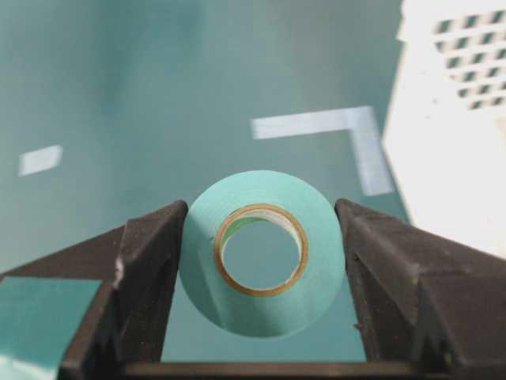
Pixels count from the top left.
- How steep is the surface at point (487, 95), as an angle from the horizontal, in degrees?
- about 87°
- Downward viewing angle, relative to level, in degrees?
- about 63°
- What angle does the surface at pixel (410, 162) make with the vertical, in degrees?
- about 6°
